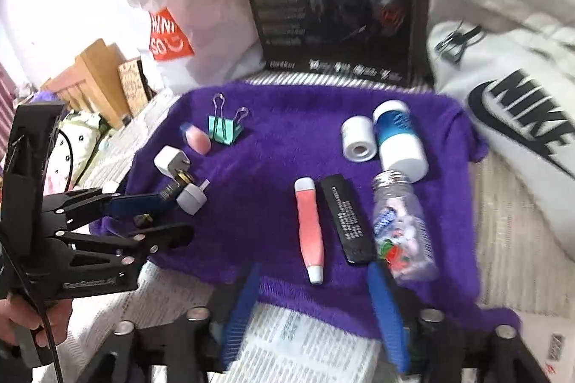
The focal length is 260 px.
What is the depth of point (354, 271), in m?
0.18
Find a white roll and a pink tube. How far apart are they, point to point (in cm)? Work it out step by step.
White roll: pixel (360, 147), depth ≈ 23.0 cm
Pink tube: pixel (306, 193), depth ≈ 21.0 cm
Offset in the image plane ≈ 6.4 cm
Depth offset = 23.0 - 21.0 = 2.0 cm
Straight-line distance = √(offset in the image plane² + depth offset²) = √(6.4² + 2.0²) = 6.7 cm
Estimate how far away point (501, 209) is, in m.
0.20
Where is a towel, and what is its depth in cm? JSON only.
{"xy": [289, 139], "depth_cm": 26.6}
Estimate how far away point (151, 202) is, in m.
0.21
